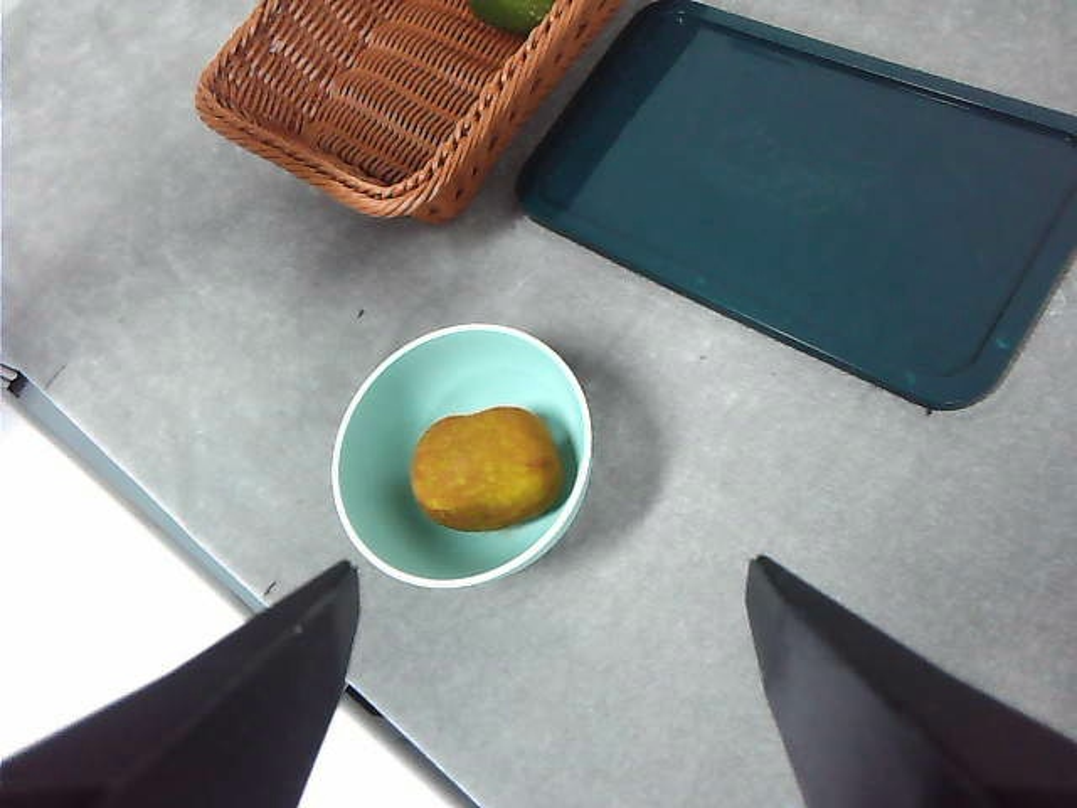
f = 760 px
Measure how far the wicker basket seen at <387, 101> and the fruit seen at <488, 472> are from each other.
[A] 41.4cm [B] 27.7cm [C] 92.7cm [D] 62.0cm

[B] 27.7cm

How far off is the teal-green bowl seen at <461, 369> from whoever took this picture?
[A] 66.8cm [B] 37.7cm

[B] 37.7cm

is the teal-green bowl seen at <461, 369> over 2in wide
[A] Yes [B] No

[A] Yes

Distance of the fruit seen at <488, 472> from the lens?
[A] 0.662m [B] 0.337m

[B] 0.337m

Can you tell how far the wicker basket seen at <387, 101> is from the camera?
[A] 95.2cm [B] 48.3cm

[B] 48.3cm

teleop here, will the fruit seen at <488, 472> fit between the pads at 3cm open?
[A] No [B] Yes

[A] No

